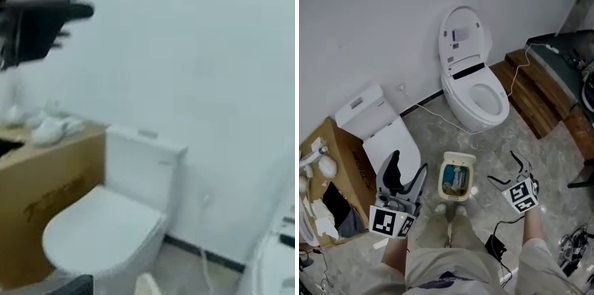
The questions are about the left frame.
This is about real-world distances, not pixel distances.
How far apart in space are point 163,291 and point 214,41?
118.9 centimetres

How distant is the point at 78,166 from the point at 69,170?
0.054 meters

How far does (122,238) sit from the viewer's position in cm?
69.1

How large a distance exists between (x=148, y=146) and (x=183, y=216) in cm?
48.4

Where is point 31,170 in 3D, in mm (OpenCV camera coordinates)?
(-429, 74, 740)

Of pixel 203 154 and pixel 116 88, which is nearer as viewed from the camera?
pixel 203 154

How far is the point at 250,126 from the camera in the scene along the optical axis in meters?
0.801

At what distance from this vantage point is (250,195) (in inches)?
33.63

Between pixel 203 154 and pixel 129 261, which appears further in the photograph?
pixel 203 154

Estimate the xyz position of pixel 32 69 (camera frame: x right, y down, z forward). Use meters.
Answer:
(-0.821, -0.557, 1.423)

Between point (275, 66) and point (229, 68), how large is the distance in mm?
184

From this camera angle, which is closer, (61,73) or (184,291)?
(184,291)

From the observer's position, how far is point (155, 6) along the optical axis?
2.958ft

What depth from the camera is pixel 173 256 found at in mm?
1097

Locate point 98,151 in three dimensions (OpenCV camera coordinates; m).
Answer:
(-0.241, 0.018, 1.031)

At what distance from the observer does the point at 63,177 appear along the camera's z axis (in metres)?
0.885

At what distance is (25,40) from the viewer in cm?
25.9

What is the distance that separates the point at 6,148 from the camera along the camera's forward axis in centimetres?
79.7

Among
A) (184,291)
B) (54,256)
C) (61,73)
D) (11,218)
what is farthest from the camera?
(61,73)

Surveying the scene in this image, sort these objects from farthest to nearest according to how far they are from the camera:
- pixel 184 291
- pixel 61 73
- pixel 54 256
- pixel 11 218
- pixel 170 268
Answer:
1. pixel 61 73
2. pixel 170 268
3. pixel 184 291
4. pixel 11 218
5. pixel 54 256

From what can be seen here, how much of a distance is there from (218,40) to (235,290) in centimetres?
125.0

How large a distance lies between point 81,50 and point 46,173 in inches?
29.13

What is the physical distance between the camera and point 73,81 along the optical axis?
4.085 feet
